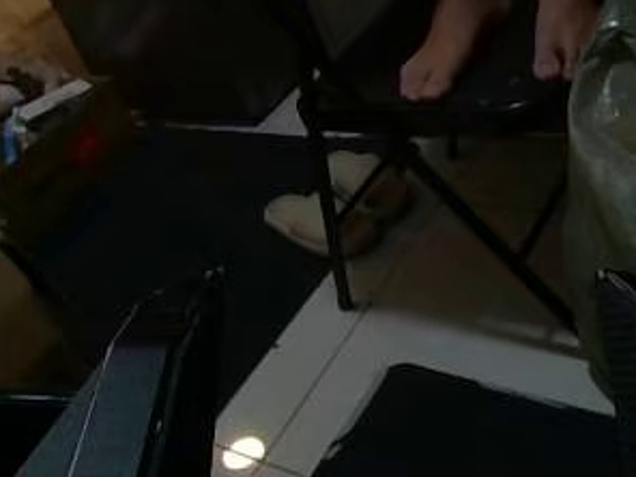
what is distance of the surface at (572,413) to the camera
Give it in centimetres.
Answer: About 105.0 cm.
what depth is the surface at (458,59) at
Give it in centimetres.
Answer: About 102.2 cm.
is the surface at (452,127) more distant from the lens than the surface at (323,432)
Answer: No.
So how far away from us is the surface at (347,301) in this picture? Give it in centimetres.
Answer: About 134.4 cm.
closer one? the surface at (377,41) / the surface at (396,233)
Answer: The surface at (377,41).
